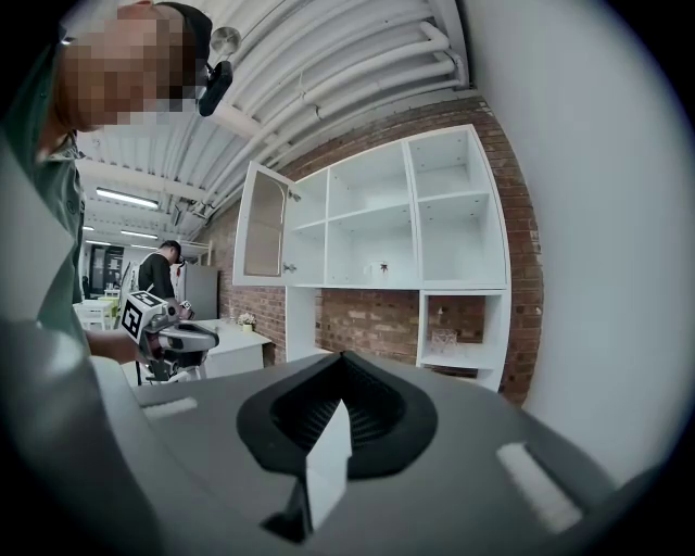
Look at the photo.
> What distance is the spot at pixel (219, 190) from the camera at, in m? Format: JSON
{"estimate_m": 2.350}
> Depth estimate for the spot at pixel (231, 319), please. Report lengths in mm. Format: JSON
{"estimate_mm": 2140}
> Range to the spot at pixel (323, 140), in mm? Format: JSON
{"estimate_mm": 1247}
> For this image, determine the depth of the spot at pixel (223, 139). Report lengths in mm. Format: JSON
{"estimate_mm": 1391}
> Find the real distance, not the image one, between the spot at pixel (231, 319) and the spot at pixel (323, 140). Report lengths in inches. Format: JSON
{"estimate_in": 100.0}
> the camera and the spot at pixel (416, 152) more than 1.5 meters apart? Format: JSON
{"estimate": false}
